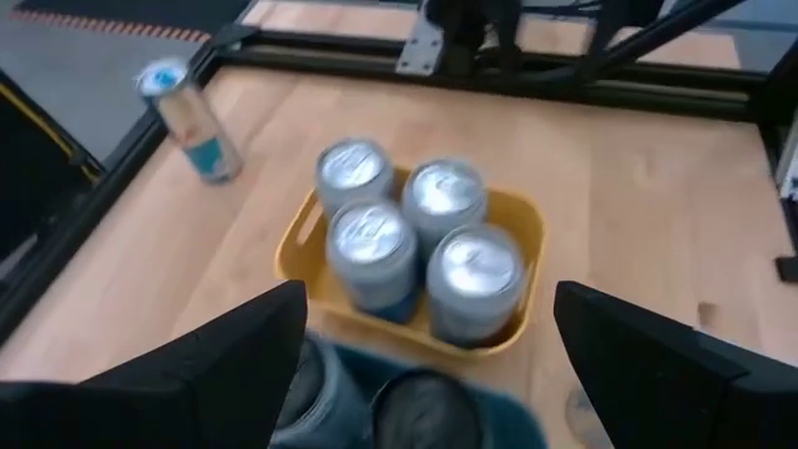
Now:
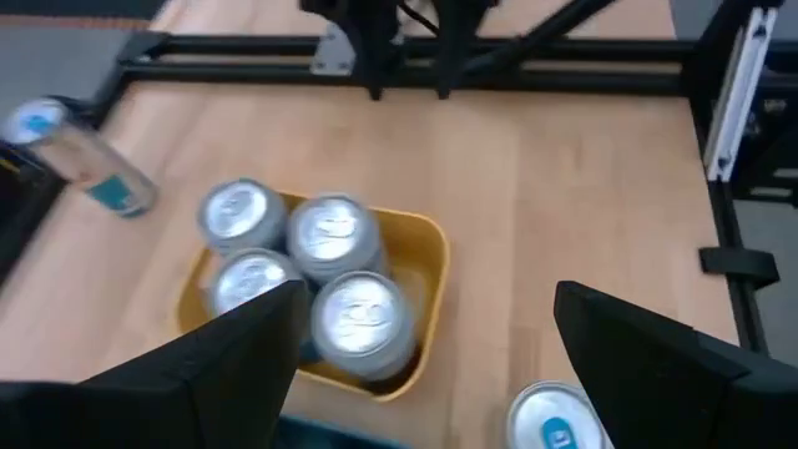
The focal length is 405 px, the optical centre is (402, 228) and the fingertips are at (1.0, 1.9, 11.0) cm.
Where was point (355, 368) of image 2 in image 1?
[471, 311]
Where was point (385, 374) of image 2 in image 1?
[490, 328]
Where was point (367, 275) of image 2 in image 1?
[484, 228]
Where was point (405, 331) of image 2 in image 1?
[519, 283]
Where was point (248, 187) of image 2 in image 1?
[365, 147]
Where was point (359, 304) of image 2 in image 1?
[479, 252]
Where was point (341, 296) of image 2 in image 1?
[460, 243]
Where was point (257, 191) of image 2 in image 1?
[373, 150]
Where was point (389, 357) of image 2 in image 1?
[503, 306]
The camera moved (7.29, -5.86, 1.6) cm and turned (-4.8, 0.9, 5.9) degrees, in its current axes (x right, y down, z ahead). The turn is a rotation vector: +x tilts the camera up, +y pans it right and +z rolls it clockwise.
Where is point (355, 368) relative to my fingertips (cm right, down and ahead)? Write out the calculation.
In image 1: (471, 311)
Lens distortion: small
Corrected for the turn = (471, 311) rotated by (4.8, -0.9, -5.9) degrees = (470, 269)
Shift in x = 470 − 355 = 115 px
Pixels from centre = 470 − 402 = 68 px
Depth = (focal length × move right − pixels from centre × move ahead) ÷ shift = (405 × 7.29 − 68 × 1.6) ÷ 115 = (2952.45 − 108.8) ÷ 115 = 2843.65 ÷ 115 = 24.7 cm
Right of the camera = (x − centre x) × depth ÷ focal length = (355 − 402) × 24.7 ÷ 405 = -2.9 cm
Down from the camera = (y − centre y) × depth ÷ focal length = (368 − 228) × 24.7 ÷ 405 = 8.5 cm
From the fingertips = (right, down, depth) − fingertips = (-2.9, 8.5, 24.7) − (1.0, 1.9, 11.0) = (-3.9, 6.6, 13.7) cm
Would closing now pinch that exact spot? no
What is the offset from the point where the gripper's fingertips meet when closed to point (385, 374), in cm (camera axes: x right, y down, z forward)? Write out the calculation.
In image 1: (490, 328)
Lens distortion: small
Corrected for the turn = (490, 328) rotated by (4.8, -0.9, -5.9) degrees = (490, 283)
Shift in x = 490 − 385 = 105 px
Pixels from centre = 490 − 402 = 88 px
Depth = (focal length × move right − pixels from centre × move ahead) ÷ shift = (405 × 7.29 − 88 × 1.6) ÷ 105 = (2952.45 − 140.8) ÷ 105 = 2811.65 ÷ 105 = 26.8 cm
Right of the camera = (x − centre x) × depth ÷ focal length = (385 − 402) × 26.8 ÷ 405 = -1.1 cm
Down from the camera = (y − centre y) × depth ÷ focal length = (374 − 228) × 26.8 ÷ 405 = 9.7 cm
From the fingertips = (right, down, depth) − fingertips = (-1.1, 9.7, 26.8) − (1.0, 1.9, 11.0) = (-2.1, 7.8, 15.8) cm
Would closing now pinch that exact spot? no
